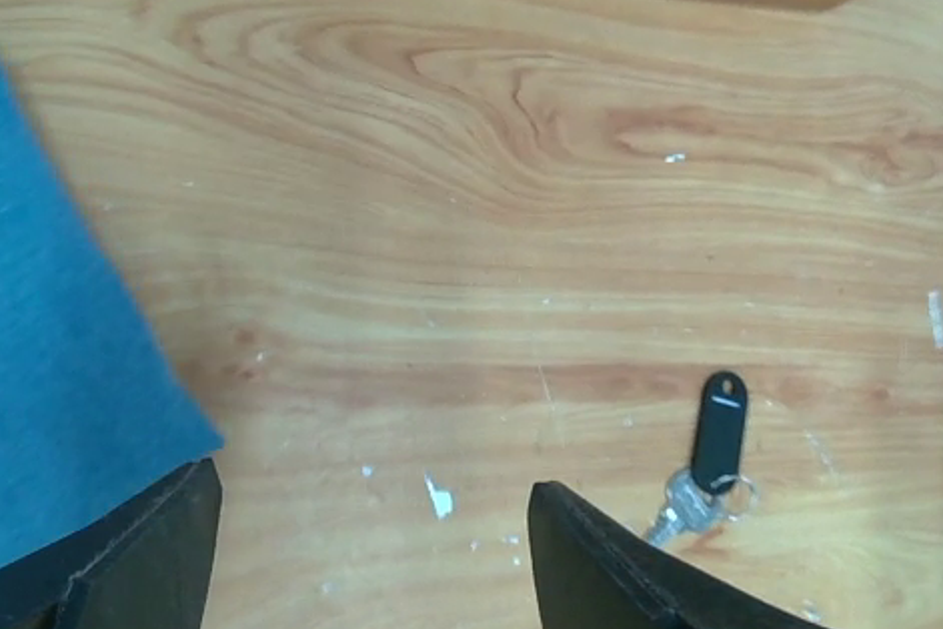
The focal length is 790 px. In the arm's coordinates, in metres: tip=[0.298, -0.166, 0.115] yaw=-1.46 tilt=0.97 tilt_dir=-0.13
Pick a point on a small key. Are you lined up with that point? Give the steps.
Small key: at (691, 511)
Spot straight below the gripper: (263, 467)
Error right in the image ≈ 0.167 m
Error up in the image ≈ -0.016 m
Image right, in the arm's axes = (cos(yaw), sin(yaw)) = (cos(-1.46), sin(-1.46)) = (0.111, -0.994)
Image up, in the arm's axes = (-sin(yaw), cos(yaw)) = (0.994, 0.111)
Move = error right × image right + error up × image up = 0.167 × (0.111, -0.994) + (-0.016) × (0.994, 0.111) = (0.003, -0.168) m
New position = tip + move = (0.298, -0.166) + (0.003, -0.168) = (0.301, -0.334) m
Distance to move = √(0.003² + (-0.168)²) = 0.168 m
Lined up (within 0.02 m)? 0.168 ≥ 0.02, so no
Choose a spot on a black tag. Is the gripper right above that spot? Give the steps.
Black tag: at (723, 411)
Spot straight below the gripper: (263, 467)
Error right in the image ≈ 0.181 m
Error up in the image ≈ 0.023 m
Image right, in the arm's axes = (cos(yaw), sin(yaw)) = (cos(-1.46), sin(-1.46)) = (0.111, -0.994)
Image up, in the arm's axes = (-sin(yaw), cos(yaw)) = (0.994, 0.111)
Move = error right × image right + error up × image up = 0.181 × (0.111, -0.994) + 0.023 × (0.994, 0.111) = (0.043, -0.177) m
New position = tip + move = (0.298, -0.166) + (0.043, -0.177) = (0.341, -0.343) m
Distance to move = √(0.043² + (-0.177)²) = 0.182 m
Lined up (within 0.02 m)? 0.182 ≥ 0.02, so no
